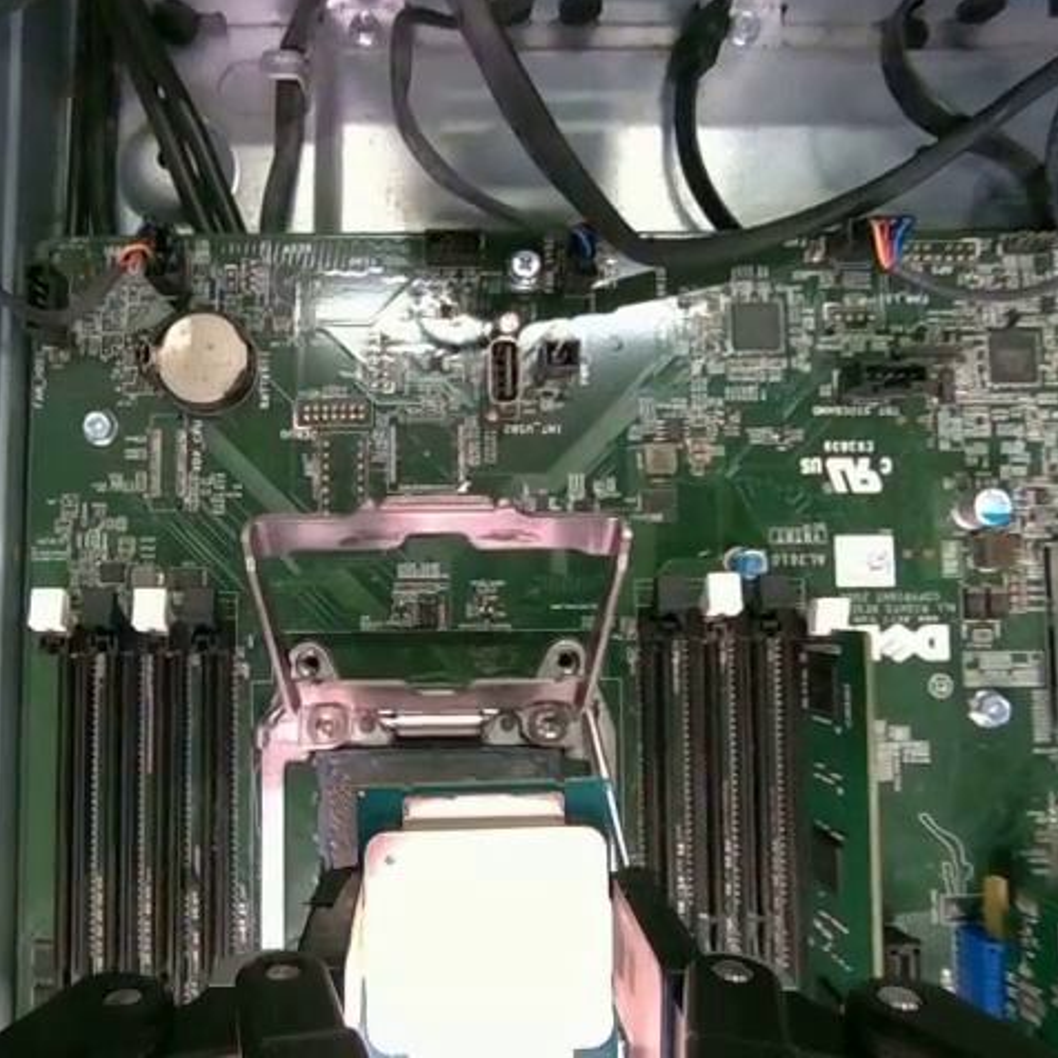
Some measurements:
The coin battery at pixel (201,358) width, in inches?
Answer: 0.9 in
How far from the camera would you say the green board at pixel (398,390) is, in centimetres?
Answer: 19.7 cm
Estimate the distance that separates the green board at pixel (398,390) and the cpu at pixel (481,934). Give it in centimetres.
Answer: 11.2 cm
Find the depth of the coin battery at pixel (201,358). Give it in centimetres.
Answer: 19.1 cm
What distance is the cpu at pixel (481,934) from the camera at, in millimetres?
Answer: 146 mm
